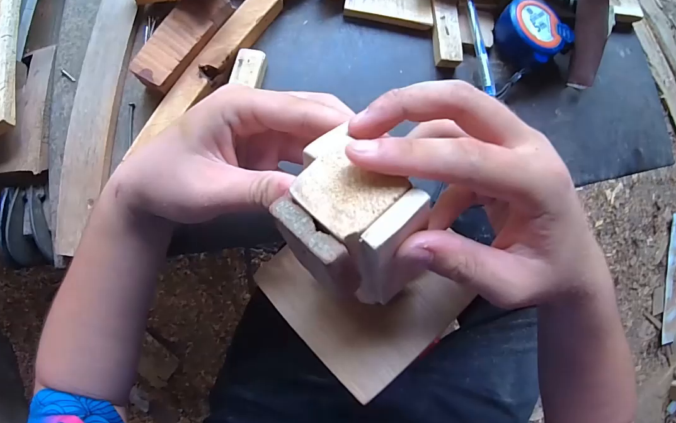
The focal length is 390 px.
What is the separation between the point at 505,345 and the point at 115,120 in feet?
1.916

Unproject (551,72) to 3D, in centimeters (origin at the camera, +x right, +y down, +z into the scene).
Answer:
(20.4, -12.9, 31.2)

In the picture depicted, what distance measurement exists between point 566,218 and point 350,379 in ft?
0.489

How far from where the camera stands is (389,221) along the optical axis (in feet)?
0.480

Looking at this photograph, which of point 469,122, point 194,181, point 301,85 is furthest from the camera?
point 301,85

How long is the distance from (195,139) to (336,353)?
148 millimetres

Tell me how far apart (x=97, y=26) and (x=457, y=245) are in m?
0.355

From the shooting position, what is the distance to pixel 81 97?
27.4cm

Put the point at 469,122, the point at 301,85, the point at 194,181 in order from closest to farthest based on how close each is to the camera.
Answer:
the point at 469,122 < the point at 194,181 < the point at 301,85

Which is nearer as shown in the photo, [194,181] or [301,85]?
[194,181]

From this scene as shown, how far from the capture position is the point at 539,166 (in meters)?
0.147

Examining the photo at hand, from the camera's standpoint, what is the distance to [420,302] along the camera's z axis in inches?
9.26

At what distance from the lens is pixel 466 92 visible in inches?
6.25

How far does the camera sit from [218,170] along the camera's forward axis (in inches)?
7.51

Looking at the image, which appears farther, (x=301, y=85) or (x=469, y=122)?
(x=301, y=85)

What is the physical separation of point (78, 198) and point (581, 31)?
46.2 cm

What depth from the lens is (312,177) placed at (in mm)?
159

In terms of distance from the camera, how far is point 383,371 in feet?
0.708

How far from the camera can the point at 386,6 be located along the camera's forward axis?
0.296 meters

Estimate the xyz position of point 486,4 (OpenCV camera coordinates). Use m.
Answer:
(0.135, -0.185, 0.296)

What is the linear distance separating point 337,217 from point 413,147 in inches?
1.56

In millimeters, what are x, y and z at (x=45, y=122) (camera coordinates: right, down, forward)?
(-273, -79, 279)
